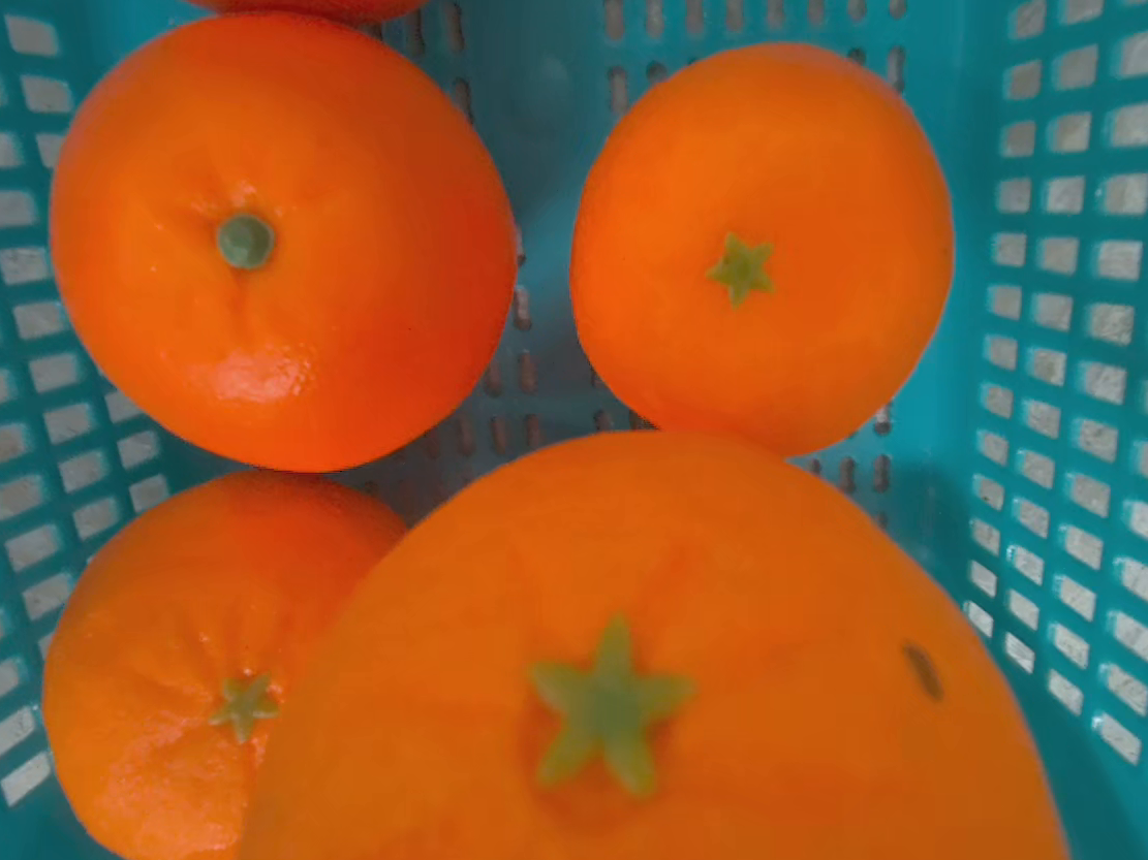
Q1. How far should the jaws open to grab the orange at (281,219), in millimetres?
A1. 71mm

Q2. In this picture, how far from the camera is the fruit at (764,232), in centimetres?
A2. 11.2cm

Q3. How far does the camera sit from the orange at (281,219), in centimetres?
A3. 10.7cm

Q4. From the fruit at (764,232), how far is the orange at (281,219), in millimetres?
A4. 75mm

